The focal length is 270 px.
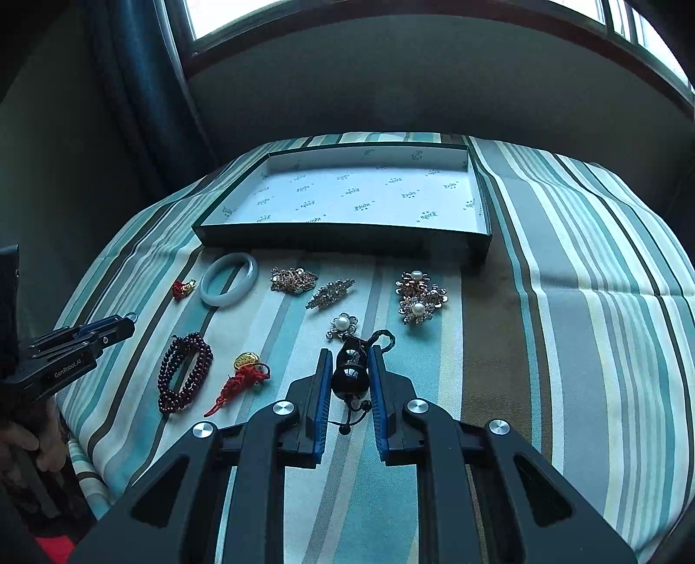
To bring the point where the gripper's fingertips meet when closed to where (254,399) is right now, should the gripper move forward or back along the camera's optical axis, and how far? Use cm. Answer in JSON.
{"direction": "forward", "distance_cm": 4.5}

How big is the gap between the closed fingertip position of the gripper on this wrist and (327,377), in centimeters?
2.8

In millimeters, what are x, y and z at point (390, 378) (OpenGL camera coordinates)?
(15, -34, -98)

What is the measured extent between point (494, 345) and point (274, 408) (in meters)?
0.158

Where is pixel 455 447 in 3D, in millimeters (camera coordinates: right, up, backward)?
(29, -43, -60)

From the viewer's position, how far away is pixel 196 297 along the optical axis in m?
0.254

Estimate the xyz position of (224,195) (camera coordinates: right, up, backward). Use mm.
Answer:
(-182, 138, -335)

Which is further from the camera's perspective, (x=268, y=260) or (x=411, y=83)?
(x=411, y=83)

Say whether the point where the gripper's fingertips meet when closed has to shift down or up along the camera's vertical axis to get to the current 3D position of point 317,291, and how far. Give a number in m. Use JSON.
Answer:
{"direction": "up", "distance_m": 0.036}

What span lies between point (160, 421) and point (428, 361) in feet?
0.744

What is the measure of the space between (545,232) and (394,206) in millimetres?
180

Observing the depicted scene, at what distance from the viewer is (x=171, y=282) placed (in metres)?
0.280

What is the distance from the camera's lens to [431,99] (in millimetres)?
609

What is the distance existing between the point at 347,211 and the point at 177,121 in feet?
2.793

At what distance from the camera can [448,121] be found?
2.136ft

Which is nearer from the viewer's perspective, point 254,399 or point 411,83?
point 254,399

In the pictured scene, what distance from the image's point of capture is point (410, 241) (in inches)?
8.69

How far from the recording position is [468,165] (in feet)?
1.063

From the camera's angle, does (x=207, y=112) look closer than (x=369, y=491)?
No

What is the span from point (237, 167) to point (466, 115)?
2.177 feet

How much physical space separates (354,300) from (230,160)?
101.7cm

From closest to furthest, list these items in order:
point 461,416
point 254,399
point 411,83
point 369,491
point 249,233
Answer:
point 369,491 < point 461,416 < point 254,399 < point 249,233 < point 411,83

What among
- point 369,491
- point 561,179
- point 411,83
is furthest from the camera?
point 411,83

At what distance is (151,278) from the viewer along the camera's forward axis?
29.5 centimetres

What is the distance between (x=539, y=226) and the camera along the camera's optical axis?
9.55 inches

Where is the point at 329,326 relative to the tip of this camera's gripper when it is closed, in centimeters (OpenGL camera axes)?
(-1.8, 0.8, -7.6)

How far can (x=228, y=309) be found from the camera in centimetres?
23.4
